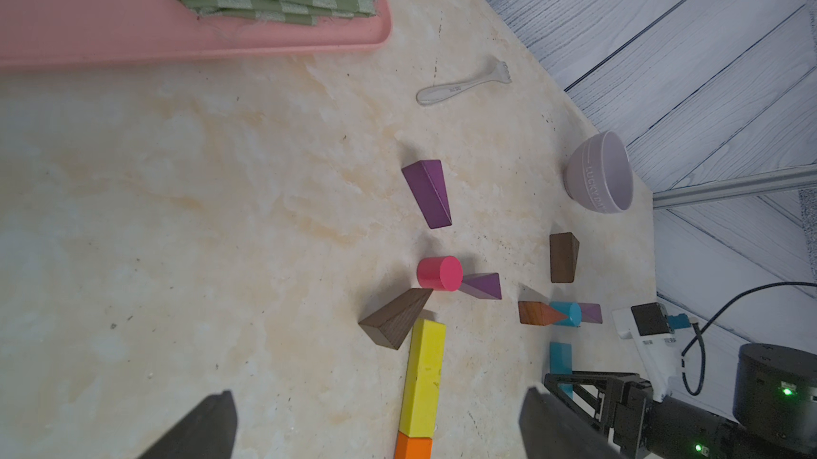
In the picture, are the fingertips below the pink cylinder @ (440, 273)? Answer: Yes.
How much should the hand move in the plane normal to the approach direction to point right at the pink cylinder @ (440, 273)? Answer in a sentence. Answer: It's 6.2 centimeters right and 7.7 centimeters down.
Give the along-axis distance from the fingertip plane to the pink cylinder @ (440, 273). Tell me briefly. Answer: About 16.9 centimeters along the axis.
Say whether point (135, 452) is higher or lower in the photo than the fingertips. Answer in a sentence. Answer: Point (135, 452) is lower in the photo.
